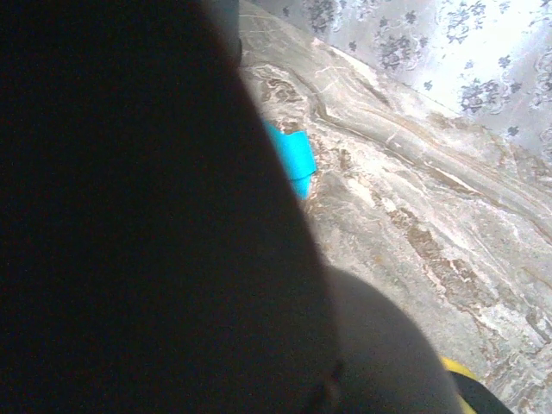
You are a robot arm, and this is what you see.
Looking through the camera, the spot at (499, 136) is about 421 millimetres away.
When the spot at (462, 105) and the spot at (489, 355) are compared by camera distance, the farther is the spot at (462, 105).
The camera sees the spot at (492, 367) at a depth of 271 millimetres.
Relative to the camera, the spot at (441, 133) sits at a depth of 412 millimetres.
